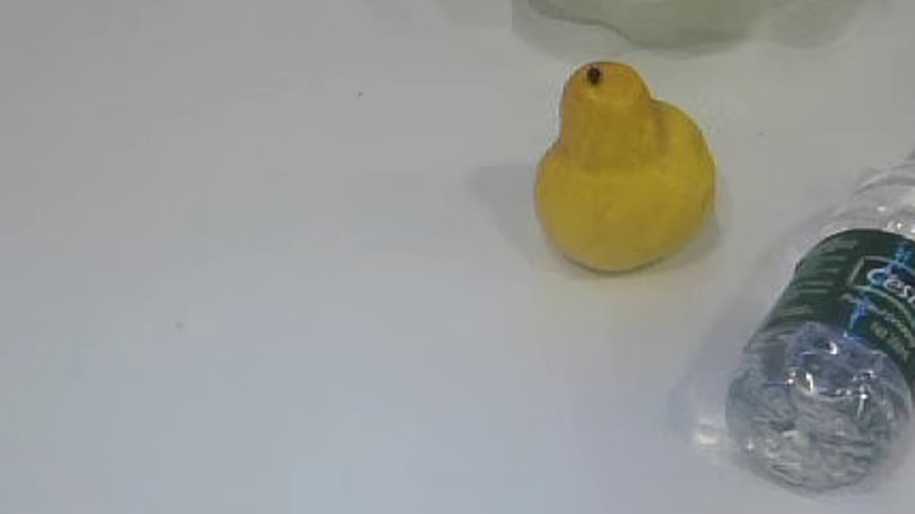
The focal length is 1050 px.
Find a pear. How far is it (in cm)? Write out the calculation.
Location: (623, 165)
Endpoints: (597, 272), (657, 99)
Span in the image = √((657 - 597)² + (272 - 99)²) = 183 px
Real span ≈ 7.3 cm
Depth = focal length × real span / span in the image = 1050 × 7.3 / 183 = 41.9 cm
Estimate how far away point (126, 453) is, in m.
0.402
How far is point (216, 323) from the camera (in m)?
0.439
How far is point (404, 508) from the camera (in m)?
0.386
